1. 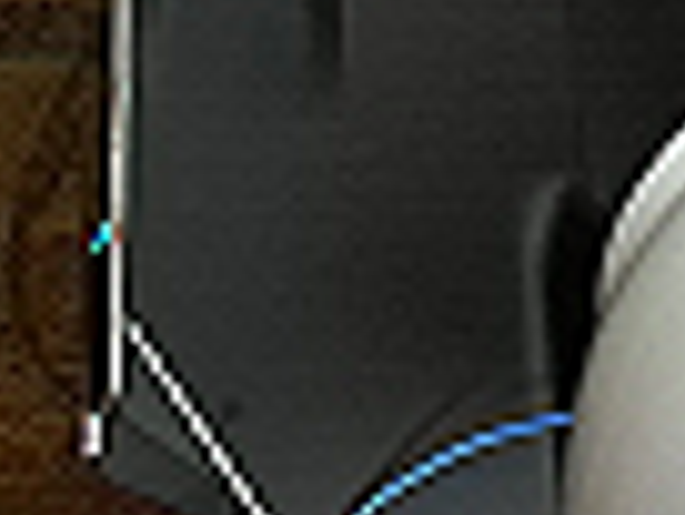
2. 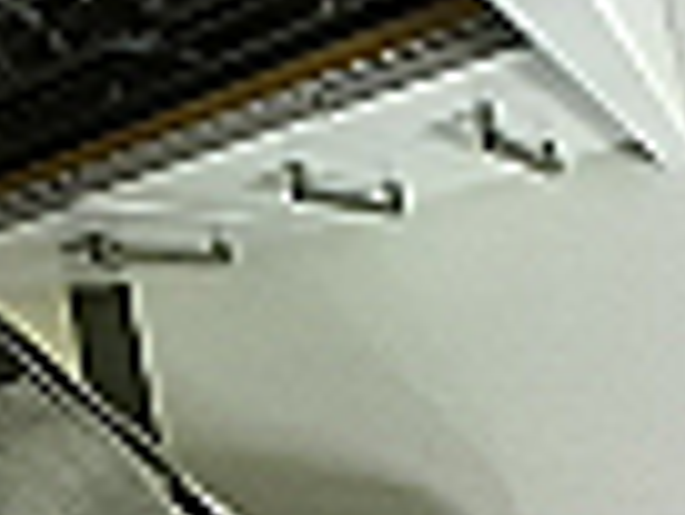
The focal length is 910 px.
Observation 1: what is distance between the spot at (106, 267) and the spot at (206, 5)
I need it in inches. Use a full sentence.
In the real scene, the spot at (106, 267) and the spot at (206, 5) are separated by 5.0 inches, point to point.
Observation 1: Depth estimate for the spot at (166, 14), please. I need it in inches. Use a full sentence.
Seen from the camera, the spot at (166, 14) lies at a depth of 16.6 inches.
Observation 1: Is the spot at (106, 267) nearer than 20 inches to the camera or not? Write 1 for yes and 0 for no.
1
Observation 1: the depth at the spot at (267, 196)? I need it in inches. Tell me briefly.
The spot at (267, 196) sits 16.5 inches from the camera.
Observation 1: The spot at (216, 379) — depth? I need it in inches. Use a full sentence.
The range from the camera to the spot at (216, 379) is 15.9 inches.
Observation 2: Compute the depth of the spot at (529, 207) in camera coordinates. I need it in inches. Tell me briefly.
The spot at (529, 207) is at a depth of 45.7 inches.
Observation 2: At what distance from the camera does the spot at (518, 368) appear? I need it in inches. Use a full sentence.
The distance from the camera to the spot at (518, 368) comes out to 45.6 inches.
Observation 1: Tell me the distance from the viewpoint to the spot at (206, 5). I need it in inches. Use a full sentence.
The spot at (206, 5) has a depth from the camera of 16.8 inches.
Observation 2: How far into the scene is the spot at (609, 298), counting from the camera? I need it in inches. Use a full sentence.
The picture puts the spot at (609, 298) at a depth of 44.0 inches.
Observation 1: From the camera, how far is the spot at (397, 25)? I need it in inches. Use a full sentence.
The camera is separated from the spot at (397, 25) by 17.5 inches.
